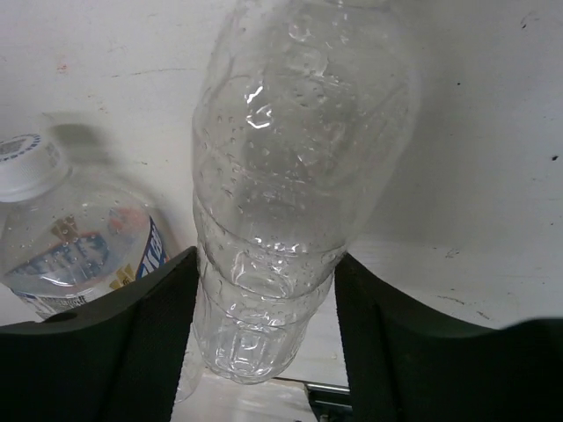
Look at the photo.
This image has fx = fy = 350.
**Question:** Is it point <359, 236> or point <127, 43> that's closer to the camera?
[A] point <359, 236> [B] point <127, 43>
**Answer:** B

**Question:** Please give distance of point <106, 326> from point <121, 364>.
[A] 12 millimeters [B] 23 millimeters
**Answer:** A

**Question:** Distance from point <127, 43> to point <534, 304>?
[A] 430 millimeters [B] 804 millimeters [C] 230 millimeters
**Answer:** C

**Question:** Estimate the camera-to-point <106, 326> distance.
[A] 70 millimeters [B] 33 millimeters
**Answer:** A

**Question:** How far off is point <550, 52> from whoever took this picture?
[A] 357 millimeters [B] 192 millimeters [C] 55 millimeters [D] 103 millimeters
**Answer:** D

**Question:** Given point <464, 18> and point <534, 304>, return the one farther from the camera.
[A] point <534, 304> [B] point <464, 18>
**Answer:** A

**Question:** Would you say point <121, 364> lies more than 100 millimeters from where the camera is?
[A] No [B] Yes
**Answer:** A

